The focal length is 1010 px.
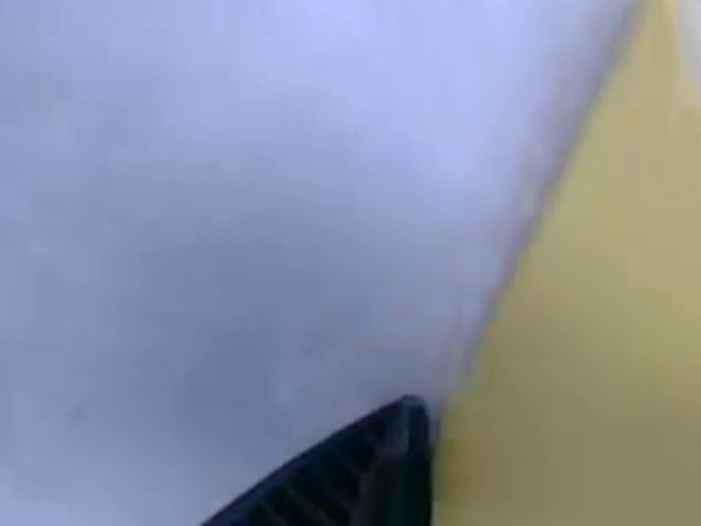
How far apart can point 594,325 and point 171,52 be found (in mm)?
52

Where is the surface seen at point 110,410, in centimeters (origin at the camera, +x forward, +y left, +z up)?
(12.8, 2.9, -1.8)

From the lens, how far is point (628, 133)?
3.82 inches

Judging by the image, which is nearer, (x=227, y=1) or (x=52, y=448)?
(x=227, y=1)

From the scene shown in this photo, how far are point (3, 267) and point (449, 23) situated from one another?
5.8 cm

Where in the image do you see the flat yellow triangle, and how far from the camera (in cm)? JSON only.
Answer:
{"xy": [641, 354], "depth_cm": 10.4}

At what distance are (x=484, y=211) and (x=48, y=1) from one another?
4.8 centimetres

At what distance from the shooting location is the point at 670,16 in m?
0.092

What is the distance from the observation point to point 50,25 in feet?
0.350

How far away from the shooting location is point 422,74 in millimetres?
101

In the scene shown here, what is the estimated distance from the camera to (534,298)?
0.107 metres

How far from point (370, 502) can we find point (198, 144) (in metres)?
0.042

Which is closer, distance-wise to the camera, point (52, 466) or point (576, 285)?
point (576, 285)

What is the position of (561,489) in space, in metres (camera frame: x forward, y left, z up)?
(0.114, -0.024, -0.026)

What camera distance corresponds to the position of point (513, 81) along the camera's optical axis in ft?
0.327

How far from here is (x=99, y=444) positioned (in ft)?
0.428

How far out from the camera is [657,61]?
94 millimetres
